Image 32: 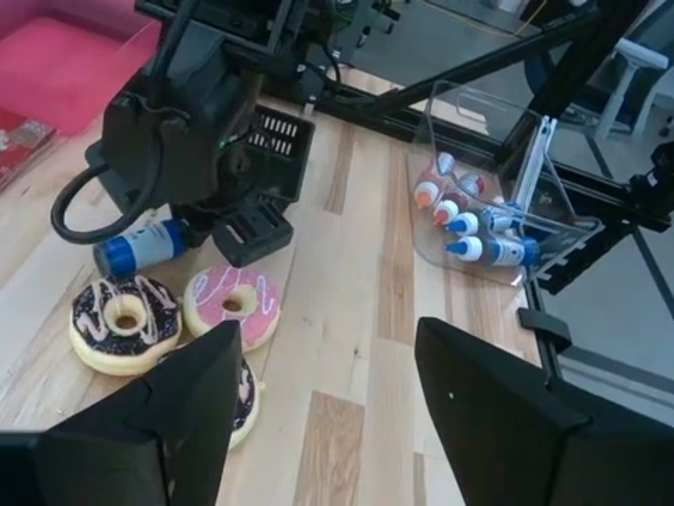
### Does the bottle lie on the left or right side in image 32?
left

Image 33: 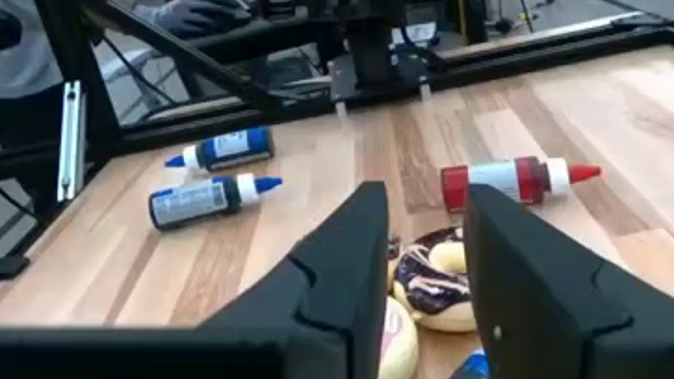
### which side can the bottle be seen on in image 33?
right

